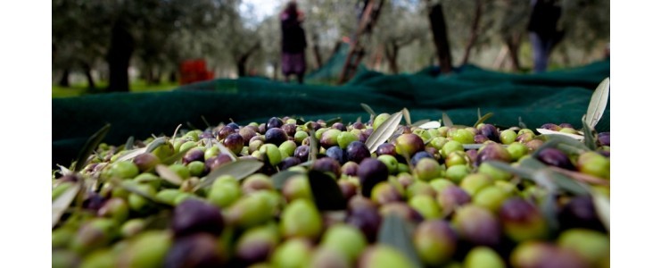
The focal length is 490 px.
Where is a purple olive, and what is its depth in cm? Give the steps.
Location: (196, 218)
Opposite edges: (172, 218), (222, 219)
Apparent span = sqrt((222 - 172)^2 + (219 - 218)^2) = 50 px
Real span: about 2.1 cm
Depth = focal length * real span / apparent span = 490 * 2.1 / 50 = 20.6 cm
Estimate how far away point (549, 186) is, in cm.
21.9
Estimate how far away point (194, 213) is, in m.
0.213
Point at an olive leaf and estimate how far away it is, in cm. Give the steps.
Location: (231, 171)
Opposite edges: (195, 187), (261, 162)
Apparent span = sqrt((261 - 195)^2 + (187 - 162)^2) = 71 px
Real span: about 3.5 cm
Depth = focal length * real span / apparent span = 490 * 3.5 / 71 = 24.2 cm
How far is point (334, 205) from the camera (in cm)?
22.7
